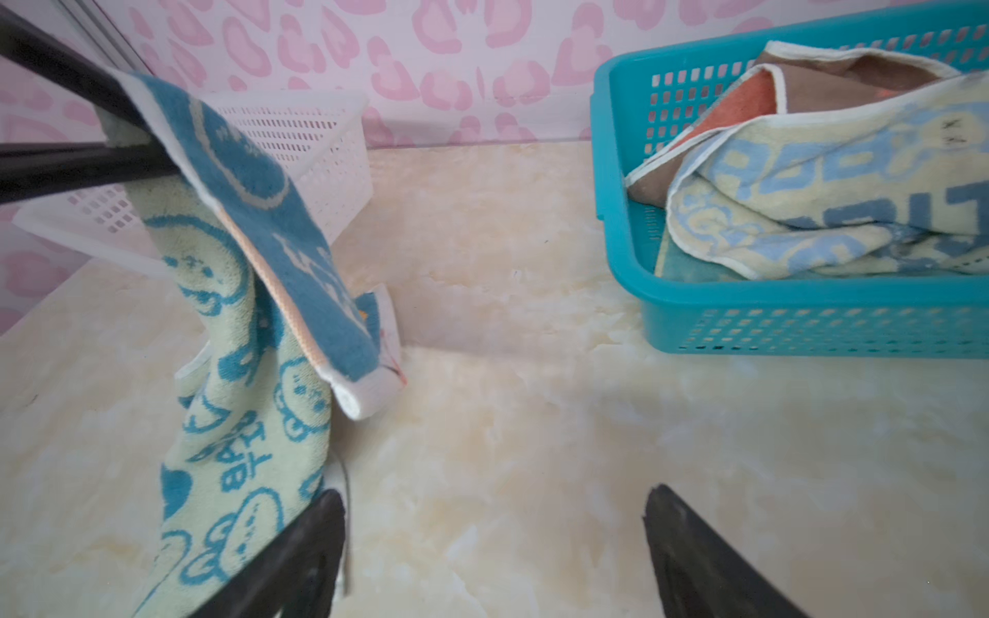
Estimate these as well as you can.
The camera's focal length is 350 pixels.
- Given a maximum fingertip travel of 9.9 cm, is the teal basket at [891, 323] within reach of the gripper? True or false?
- false
- Given that the teal basket at [891, 323] won't move, must the towel at [242, 445] go left or right to reach it?
- right
- Is 8 cm of forward travel too little to carry the fingertips to the point where they line up with the towel at [242, 445]? True or false?
- true
- Picture-wise, does getting the teal basket at [891, 323] to the towel at [242, 445] require moving it down or up?
- down
